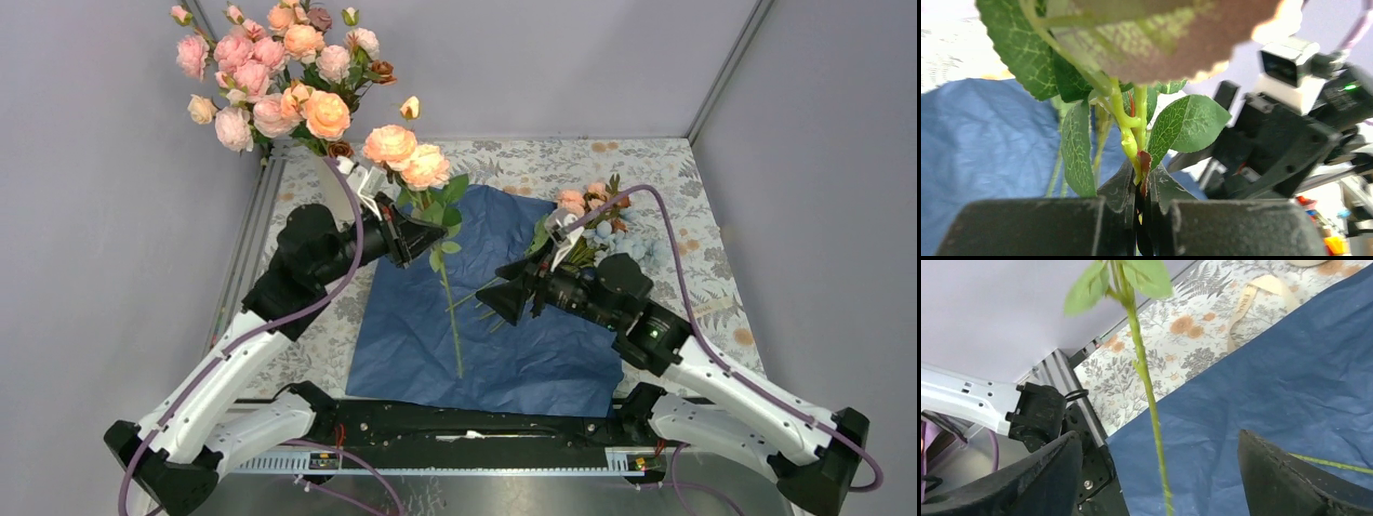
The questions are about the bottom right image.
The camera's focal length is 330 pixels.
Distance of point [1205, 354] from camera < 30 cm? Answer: No
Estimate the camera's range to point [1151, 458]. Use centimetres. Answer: The depth is 47.8 cm.
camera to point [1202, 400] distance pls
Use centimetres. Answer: Roughly 49.0 cm from the viewpoint.
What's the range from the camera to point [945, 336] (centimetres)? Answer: It's 68.5 cm away.
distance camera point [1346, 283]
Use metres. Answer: Point [1346, 283] sits about 0.455 m away.
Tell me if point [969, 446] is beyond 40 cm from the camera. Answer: Yes
